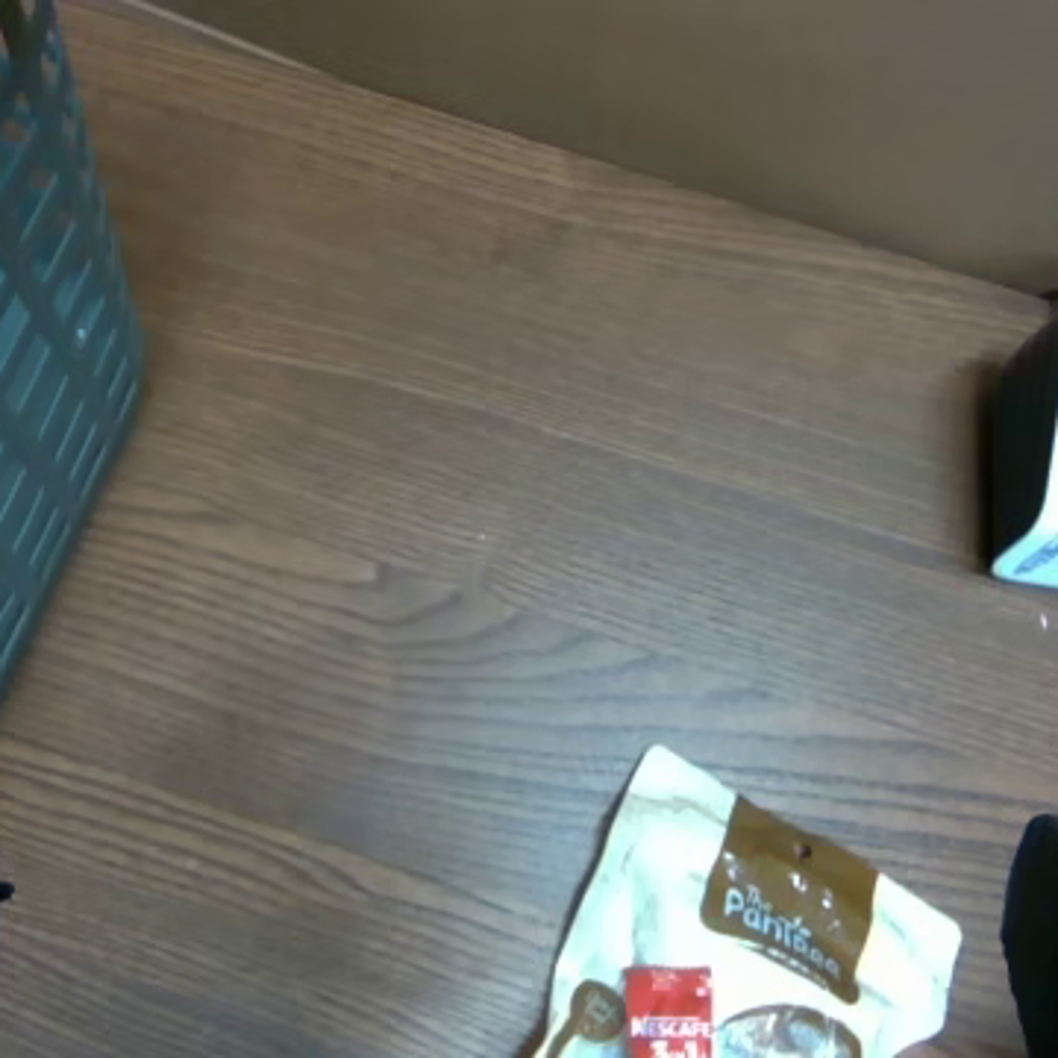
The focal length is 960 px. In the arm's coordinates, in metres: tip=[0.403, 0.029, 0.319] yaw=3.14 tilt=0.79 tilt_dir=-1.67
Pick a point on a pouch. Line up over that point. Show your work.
Pouch: at (765, 927)
Where the gripper would land: (406, 861)
Gap right in the image ≈ 0.144 m
Gap up in the image ≈ -0.025 m
Image right, in the arm's axes = (cos(yaw), sin(yaw)) = (cos(3.14), sin(3.14)) = (-1.000, 0.002)
Image up, in the arm's axes = (-sin(yaw), cos(yaw)) = (-0.002, -1.000)
Move = gap right × image right + gap up × image up = 0.144 × (-1.000, 0.002) + (-0.025) × (-0.002, -1.000) = (-0.144, 0.025) m
Target = tip + move = (0.403, 0.029) + (-0.144, 0.025) = (0.259, 0.054) m
Distance to move = √((-0.144)² + 0.025²) = 0.146 m
Lined up to begin with (within 0.02 m)? 0.146 ≥ 0.02, so no
